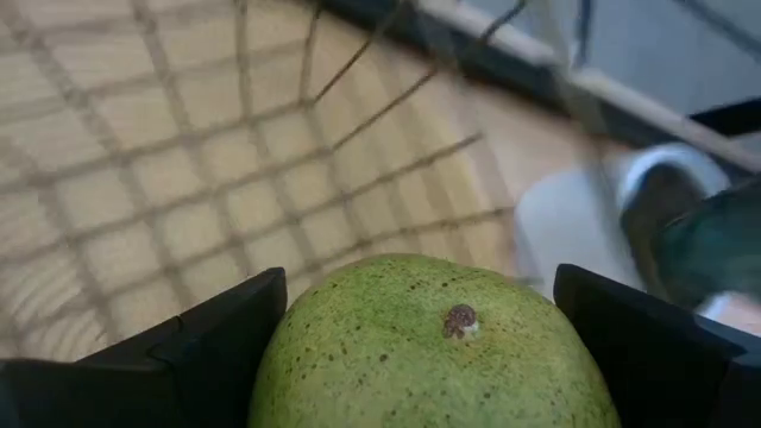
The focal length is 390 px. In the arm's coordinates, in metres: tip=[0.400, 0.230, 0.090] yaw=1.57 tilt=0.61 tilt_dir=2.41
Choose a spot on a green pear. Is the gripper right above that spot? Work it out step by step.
Green pear: pixel (434, 345)
Spot straight below the gripper: (419, 285)
Gap right in the picture ≈ -0.018 m (measured in the arm's xy plane; from this camera angle, the point appears right of the landing spot)
Gap up in the picture ≈ -0.007 m
Picture right, in the arm's axes = (cos(yaw), sin(yaw)) = (cos(1.57), sin(1.57)) = (0.001, 1.000)
Picture up, in the arm's axes = (-sin(yaw), cos(yaw)) = (-1.000, 0.001)
Move = gap right × picture right + gap up × picture up = -0.018 × (0.001, 1.000) + (-0.007) × (-1.000, 0.001) = (0.007, -0.018) m
Target = tip + move = (0.400, 0.230) + (0.007, -0.018) = (0.407, 0.212) m
Length of the move = √(0.007² + (-0.018)²) = 0.019 m
Lined up (within 0.02 m)? 0.019 < 0.02, so yes
